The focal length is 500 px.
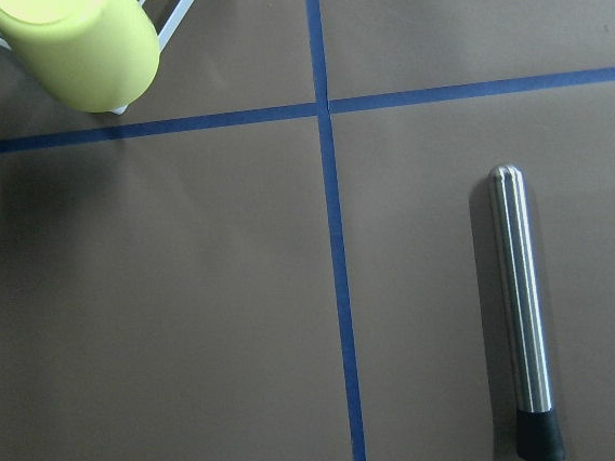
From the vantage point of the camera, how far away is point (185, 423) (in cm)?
38.3

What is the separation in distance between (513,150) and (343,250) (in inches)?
5.57

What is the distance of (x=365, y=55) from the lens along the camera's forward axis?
1.199 feet

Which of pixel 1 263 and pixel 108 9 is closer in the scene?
pixel 108 9

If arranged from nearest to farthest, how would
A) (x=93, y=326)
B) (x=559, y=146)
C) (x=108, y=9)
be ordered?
(x=108, y=9) → (x=559, y=146) → (x=93, y=326)

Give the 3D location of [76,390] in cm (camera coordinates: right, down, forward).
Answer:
(-17.8, 12.3, 39.0)

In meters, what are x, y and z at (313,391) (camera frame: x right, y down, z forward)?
(0.004, 0.120, 0.375)

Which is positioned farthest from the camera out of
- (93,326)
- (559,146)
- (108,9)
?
(93,326)

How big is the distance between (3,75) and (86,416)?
0.268 metres

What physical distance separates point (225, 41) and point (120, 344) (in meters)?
0.241

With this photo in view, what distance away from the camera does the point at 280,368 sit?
0.377 m

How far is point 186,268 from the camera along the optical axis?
15.01 inches

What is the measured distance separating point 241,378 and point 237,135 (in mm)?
182

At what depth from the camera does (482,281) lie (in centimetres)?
36.3

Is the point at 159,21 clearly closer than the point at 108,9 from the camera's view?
No

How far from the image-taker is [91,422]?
389 mm

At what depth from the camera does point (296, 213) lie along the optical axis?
0.373 m

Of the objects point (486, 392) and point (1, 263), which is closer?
point (486, 392)

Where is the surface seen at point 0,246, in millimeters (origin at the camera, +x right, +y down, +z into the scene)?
(-236, 12, 392)

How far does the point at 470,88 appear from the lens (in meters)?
0.360

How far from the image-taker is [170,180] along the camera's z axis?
14.98 inches

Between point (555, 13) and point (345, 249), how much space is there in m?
0.224

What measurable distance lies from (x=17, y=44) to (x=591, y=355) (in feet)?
1.314
